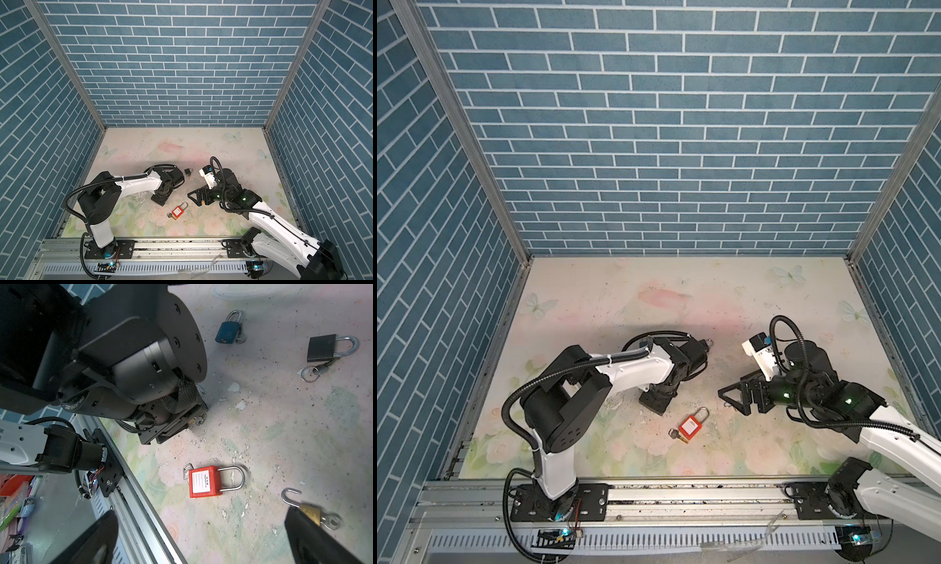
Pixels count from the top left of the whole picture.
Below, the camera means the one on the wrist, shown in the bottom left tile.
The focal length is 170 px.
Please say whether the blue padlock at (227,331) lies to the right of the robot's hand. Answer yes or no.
yes
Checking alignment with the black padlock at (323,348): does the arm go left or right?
right
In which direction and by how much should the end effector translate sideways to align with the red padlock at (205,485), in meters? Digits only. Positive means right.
+0.010
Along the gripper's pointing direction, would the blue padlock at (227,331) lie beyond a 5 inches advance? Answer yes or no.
yes
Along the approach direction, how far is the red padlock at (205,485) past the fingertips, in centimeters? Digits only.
12.2
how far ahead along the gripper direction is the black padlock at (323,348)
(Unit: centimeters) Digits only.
17.3
